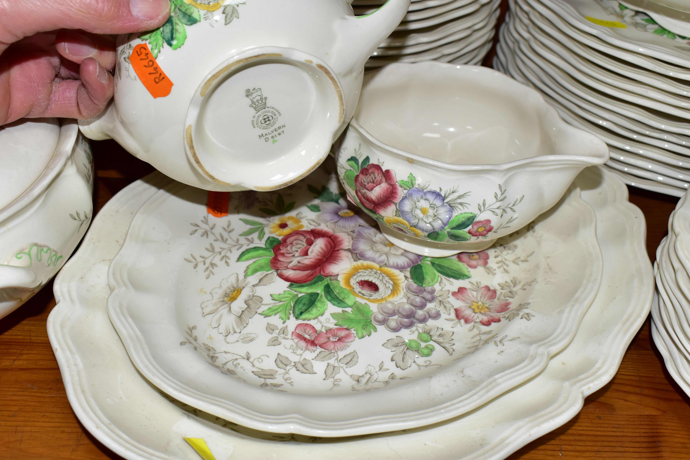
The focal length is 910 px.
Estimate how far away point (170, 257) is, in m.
0.606
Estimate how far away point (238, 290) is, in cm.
59.8
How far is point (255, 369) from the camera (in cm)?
55.6
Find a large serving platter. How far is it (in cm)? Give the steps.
Position in the image: (332, 318)
Edges: (108, 305), (584, 312)
Size in pixels = √((584 - 108)² + (312 - 305)²) = 476 px
Physical size ≈ 30.3 cm
Distance = focal length × physical size / size in pixels = 910 × 30.3 / 476 = 57.9 cm
